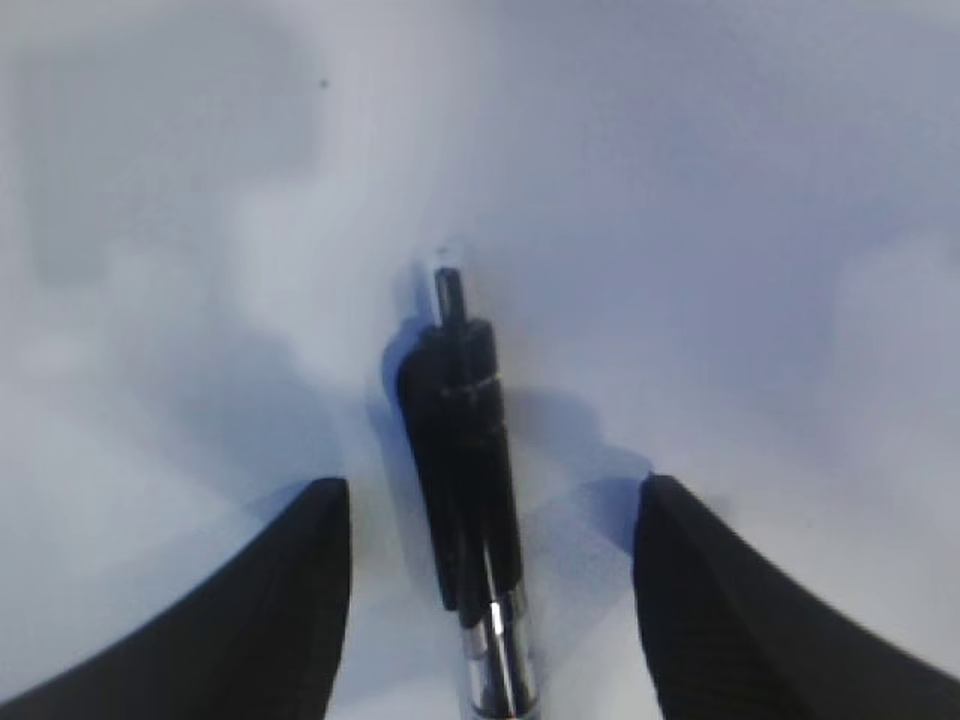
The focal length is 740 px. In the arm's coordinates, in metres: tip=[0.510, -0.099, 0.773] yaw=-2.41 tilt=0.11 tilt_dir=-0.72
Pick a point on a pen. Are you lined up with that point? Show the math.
Pen: pixel (467, 480)
Spot straight below the gripper: (494, 528)
Gap right in the picture ≈ -0.005 m
Gap up in the picture ≈ 0.011 m
Picture right, in the arm's axes = (cos(yaw), sin(yaw)) = (cos(-2.41), sin(-2.41)) = (-0.744, -0.668)
Picture up, in the arm's axes = (-sin(yaw), cos(yaw)) = (0.668, -0.744)
Move = gap right · picture right + gap up · picture up = -0.005 · (-0.744, -0.668) + 0.011 · (0.668, -0.744) = (0.011, -0.005) m
Target = tip + move = (0.510, -0.099) + (0.011, -0.005) = (0.521, -0.104) m
Length of the move = √(0.011² + (-0.005)²) = 0.012 m
Lined up (within 0.02 m)? 0.012 < 0.02, so yes
